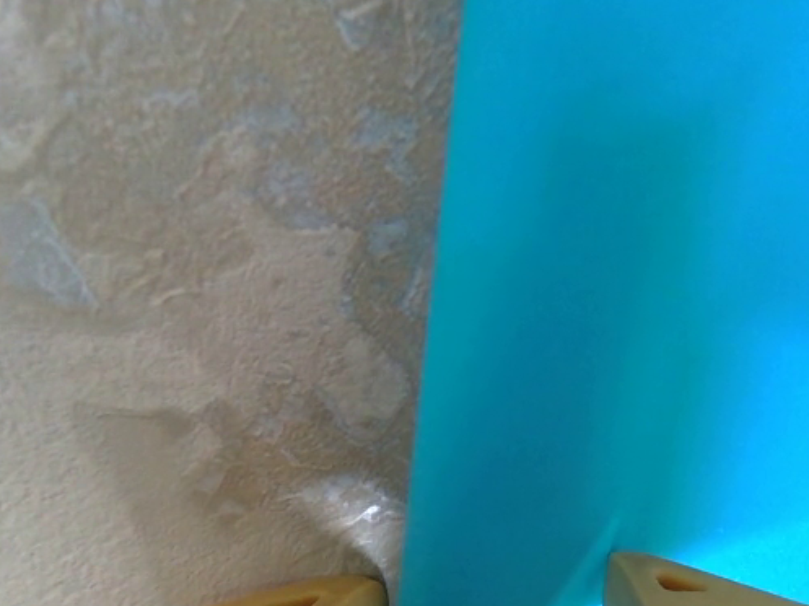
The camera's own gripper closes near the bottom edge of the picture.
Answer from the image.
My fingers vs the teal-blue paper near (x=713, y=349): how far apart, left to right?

0.029 m right

